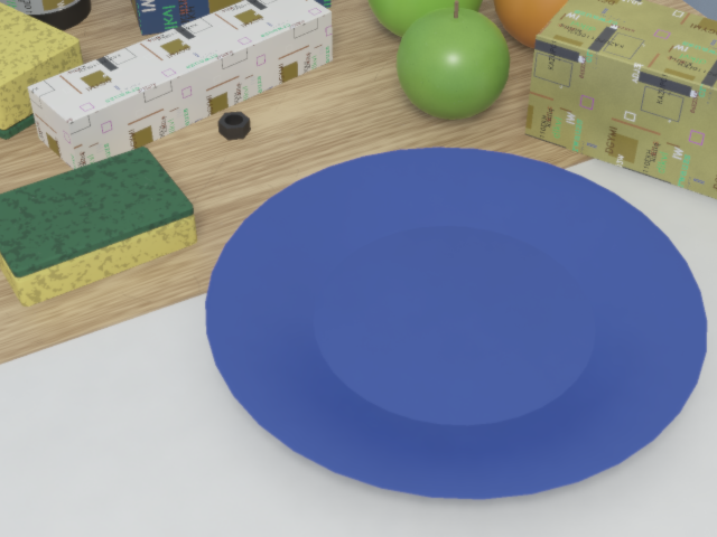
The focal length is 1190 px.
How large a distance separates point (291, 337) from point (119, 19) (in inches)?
12.74

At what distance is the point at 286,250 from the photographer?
0.603m

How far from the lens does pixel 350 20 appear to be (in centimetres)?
78.8

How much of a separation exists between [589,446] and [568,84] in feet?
0.769

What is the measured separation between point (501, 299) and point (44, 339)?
221mm

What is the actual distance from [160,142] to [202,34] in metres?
0.072

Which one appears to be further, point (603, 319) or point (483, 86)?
point (483, 86)

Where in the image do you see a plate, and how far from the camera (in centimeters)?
[456,322], 57.5 centimeters

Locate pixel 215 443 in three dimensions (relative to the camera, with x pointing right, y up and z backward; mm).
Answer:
(-63, -77, -529)

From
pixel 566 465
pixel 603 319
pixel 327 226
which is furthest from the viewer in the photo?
pixel 327 226

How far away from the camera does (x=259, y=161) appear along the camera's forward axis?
26.60 inches

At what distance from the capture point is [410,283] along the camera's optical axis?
595 mm

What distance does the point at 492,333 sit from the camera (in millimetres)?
569

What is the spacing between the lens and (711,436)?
20.86 inches

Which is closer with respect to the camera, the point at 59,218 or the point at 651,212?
the point at 59,218

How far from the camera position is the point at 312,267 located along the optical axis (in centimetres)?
60.0

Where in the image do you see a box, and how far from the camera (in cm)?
[178, 77], 67.6 cm

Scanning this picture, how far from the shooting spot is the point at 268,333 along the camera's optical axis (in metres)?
0.560

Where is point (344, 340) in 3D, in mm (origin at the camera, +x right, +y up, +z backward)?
(-7, -34, -566)

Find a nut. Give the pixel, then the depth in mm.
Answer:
[234, 125], 686 mm

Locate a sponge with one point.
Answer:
(85, 225)
